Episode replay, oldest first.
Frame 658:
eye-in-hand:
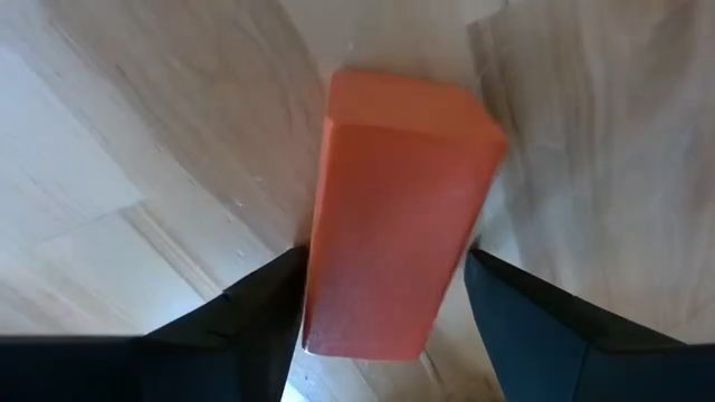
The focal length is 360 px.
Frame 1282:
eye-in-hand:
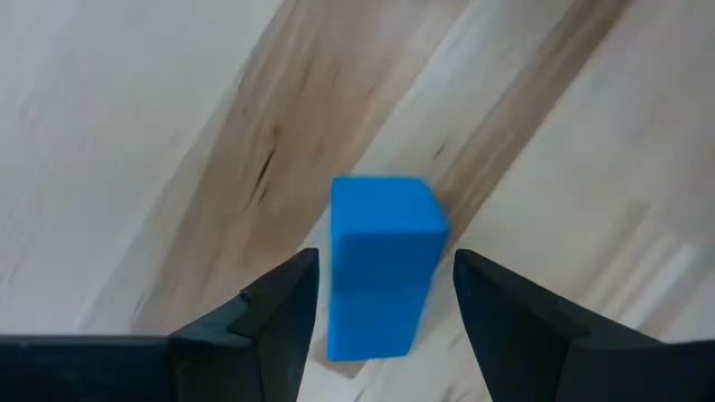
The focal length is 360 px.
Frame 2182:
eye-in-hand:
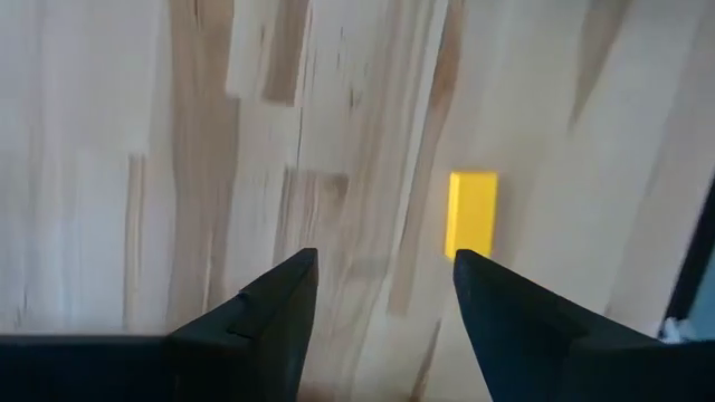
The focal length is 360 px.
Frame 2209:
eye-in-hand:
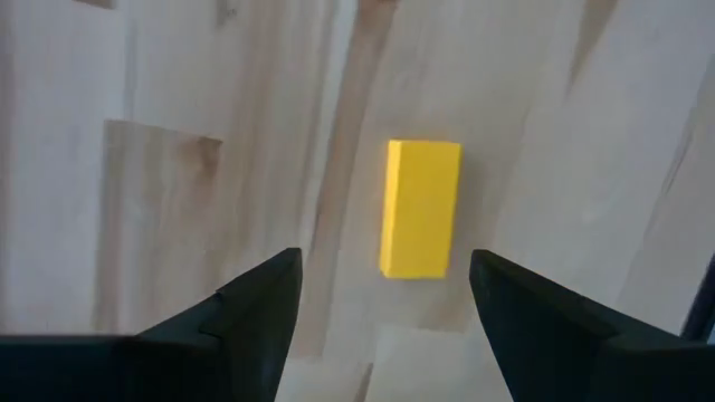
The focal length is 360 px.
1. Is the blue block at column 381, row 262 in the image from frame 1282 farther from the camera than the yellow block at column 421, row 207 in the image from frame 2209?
no
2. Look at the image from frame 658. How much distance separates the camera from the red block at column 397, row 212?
2.8 in
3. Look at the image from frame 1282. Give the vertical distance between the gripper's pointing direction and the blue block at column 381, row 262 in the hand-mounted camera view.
0.2 in up
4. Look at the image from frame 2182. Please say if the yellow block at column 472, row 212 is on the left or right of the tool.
right
